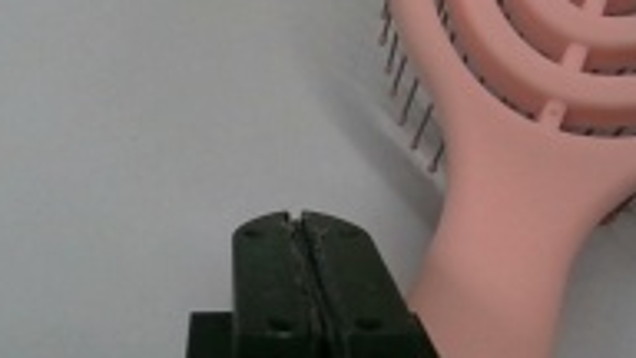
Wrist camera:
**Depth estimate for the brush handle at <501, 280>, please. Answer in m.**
about 0.087 metres

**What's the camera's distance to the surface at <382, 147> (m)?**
about 0.142 metres

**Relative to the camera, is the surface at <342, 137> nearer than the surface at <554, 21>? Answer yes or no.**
no

